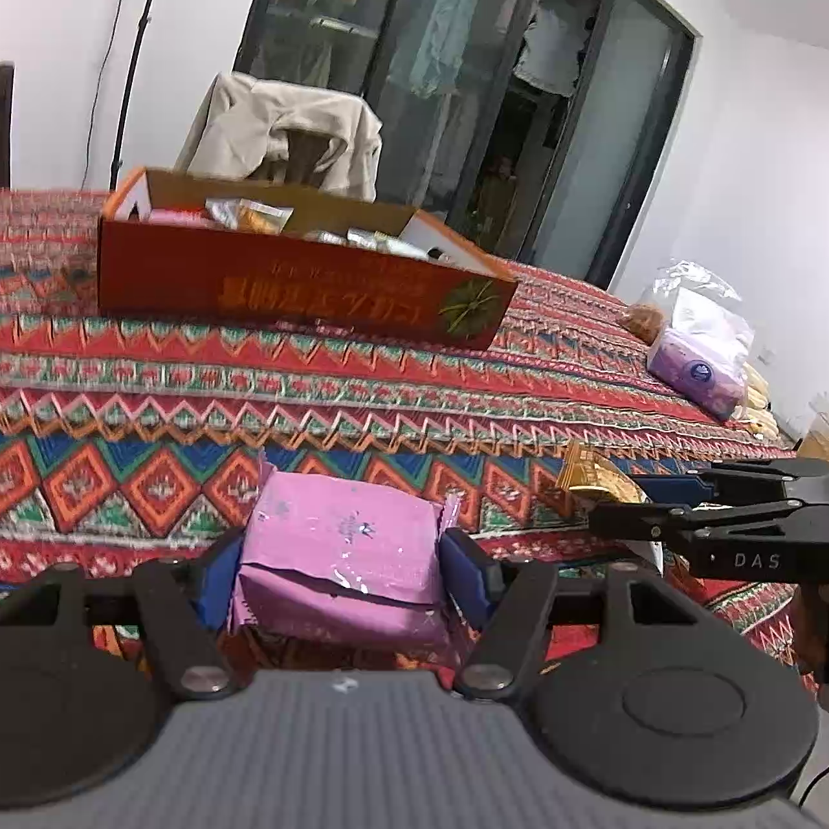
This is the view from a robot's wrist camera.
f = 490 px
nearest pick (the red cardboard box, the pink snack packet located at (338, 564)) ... The pink snack packet.
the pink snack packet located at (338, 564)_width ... 56 mm.
